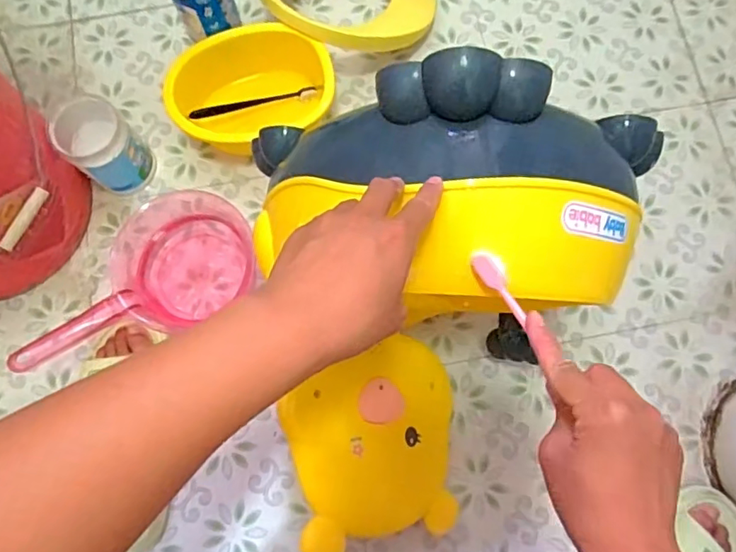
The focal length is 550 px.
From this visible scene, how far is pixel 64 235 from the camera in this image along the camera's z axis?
27.80 inches

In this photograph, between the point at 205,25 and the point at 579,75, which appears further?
the point at 579,75

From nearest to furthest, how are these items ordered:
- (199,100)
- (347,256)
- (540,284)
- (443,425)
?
1. (347,256)
2. (540,284)
3. (443,425)
4. (199,100)

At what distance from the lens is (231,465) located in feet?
2.231

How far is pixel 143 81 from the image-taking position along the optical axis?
80.3 cm

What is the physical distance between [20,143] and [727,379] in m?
0.893

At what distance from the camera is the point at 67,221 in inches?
27.70

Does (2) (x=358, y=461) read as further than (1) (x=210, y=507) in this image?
No

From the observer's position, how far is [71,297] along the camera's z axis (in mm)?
732

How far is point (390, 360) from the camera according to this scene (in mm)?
630

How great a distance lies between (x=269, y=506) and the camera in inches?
26.40

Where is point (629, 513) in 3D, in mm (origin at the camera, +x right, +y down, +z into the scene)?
(132, 119, 274)

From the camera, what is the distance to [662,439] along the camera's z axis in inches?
11.52

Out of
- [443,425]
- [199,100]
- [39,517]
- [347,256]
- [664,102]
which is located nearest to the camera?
[39,517]

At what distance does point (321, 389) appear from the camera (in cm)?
56.6

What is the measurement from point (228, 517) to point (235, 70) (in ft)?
1.880

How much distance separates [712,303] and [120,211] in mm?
814

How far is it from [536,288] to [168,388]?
0.273 m

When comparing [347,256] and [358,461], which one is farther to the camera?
[358,461]

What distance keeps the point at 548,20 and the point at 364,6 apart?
0.284m

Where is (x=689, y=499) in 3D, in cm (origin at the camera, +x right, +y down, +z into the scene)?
(38.2, 26.6, 64.5)

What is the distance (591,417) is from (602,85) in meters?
0.678

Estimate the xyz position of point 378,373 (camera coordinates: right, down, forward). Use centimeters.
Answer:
(1.2, 10.9, 61.3)
